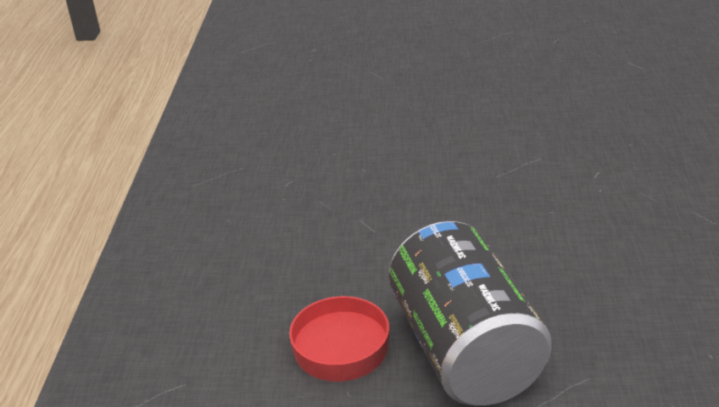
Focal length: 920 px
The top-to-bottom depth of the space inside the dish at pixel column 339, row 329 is 0.5 in.
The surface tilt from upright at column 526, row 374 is 0 degrees.
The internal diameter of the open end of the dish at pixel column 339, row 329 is 2.6 in.
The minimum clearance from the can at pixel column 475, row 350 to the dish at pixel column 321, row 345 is 0.5 in.
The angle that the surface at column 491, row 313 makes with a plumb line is 87 degrees.
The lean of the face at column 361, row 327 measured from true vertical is 90 degrees.
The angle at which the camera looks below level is 35 degrees.
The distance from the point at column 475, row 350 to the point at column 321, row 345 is 5.1 in.
